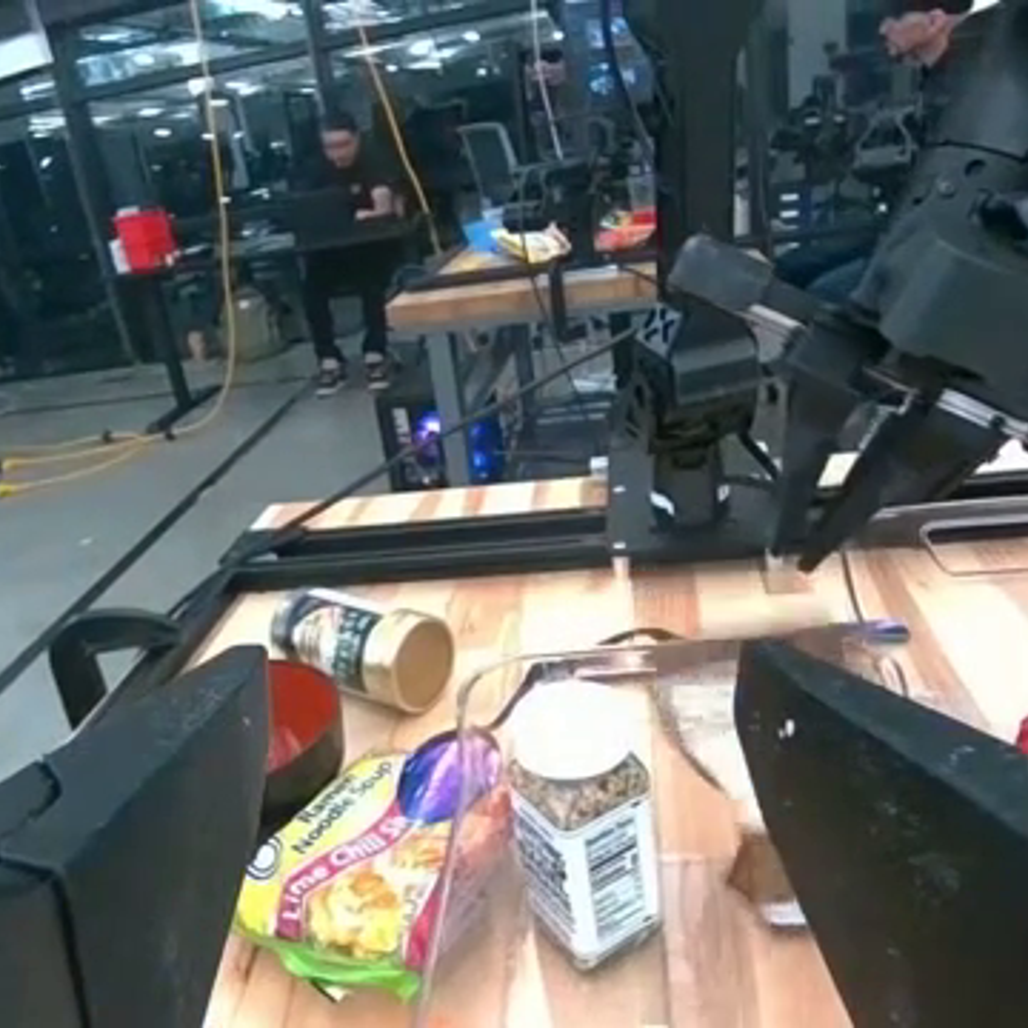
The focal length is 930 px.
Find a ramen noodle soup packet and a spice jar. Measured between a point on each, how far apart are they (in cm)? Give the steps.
Ramen noodle soup packet: pixel (349, 889), depth ~ 37.7 cm
Spice jar: pixel (578, 775), depth ~ 33.3 cm
Difference across the image ~ 10.5 cm
Depth difference = 37.7 - 33.3 = 4.4 cm
Straight-line distance = sqrt(difference across the image**2 + depth difference**2) = sqrt(10.5**2 + 4.4**2) = 11.4 cm
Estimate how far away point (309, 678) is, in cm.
49.6
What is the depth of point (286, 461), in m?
3.96
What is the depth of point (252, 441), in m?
4.08
